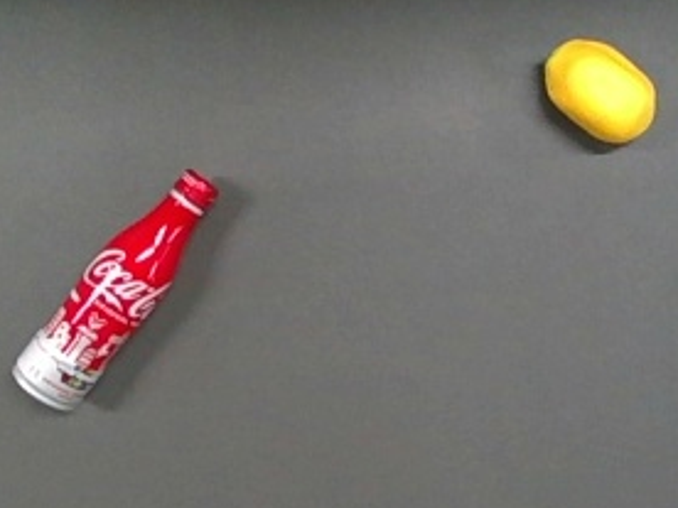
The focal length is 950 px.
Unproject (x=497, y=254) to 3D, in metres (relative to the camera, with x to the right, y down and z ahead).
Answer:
(0.114, 0.000, 0.685)

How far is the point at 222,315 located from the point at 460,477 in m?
0.211

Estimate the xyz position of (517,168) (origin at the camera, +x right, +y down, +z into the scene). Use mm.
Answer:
(128, -61, 684)

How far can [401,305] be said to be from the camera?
68.7 cm

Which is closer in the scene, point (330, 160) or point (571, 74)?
point (571, 74)

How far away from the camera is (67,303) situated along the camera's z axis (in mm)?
658

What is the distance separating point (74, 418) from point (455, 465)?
0.282 meters

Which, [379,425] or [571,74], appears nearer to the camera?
[571,74]

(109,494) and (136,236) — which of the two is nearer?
(136,236)

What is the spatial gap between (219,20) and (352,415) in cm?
30.2

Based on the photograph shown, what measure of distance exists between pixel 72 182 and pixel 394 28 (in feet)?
0.847

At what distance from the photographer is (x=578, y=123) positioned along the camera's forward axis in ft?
2.170

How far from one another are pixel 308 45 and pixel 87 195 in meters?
0.193

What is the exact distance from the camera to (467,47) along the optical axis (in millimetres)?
683

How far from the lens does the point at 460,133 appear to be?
2.245ft

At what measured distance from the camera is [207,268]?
690 millimetres

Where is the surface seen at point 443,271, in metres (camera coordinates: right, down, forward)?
(0.076, 0.013, 0.686)

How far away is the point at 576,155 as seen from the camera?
2.239ft

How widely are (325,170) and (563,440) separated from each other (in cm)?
26.2

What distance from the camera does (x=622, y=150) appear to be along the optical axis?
681 mm

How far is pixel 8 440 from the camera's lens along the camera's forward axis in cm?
69.6
